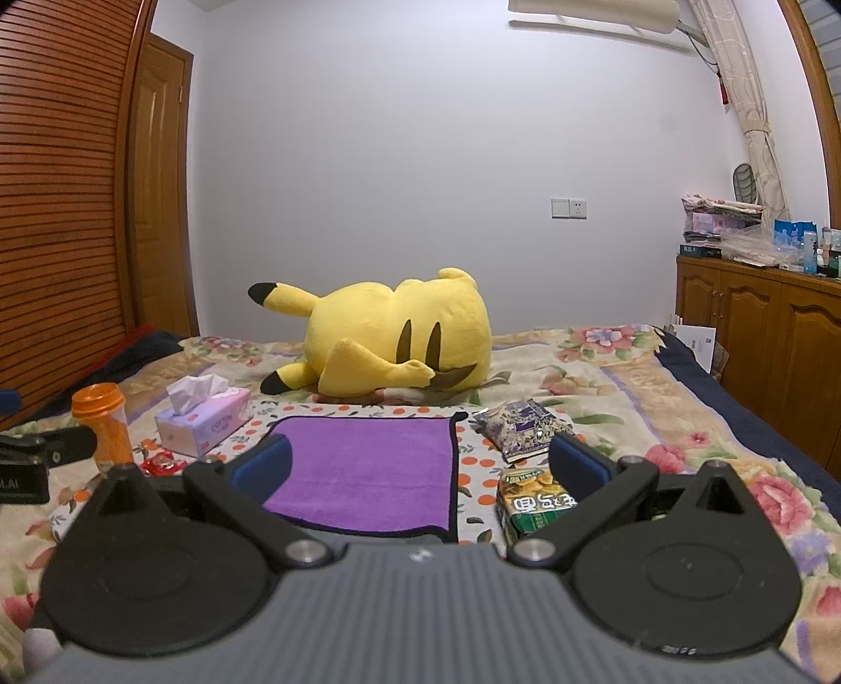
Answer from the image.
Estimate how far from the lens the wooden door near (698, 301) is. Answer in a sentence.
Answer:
From where the picture was taken, the wooden door near (698, 301) is about 1475 mm away.
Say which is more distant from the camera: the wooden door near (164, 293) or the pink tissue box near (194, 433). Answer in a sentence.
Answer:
When the wooden door near (164, 293) and the pink tissue box near (194, 433) are compared by camera distance, the farther is the wooden door.
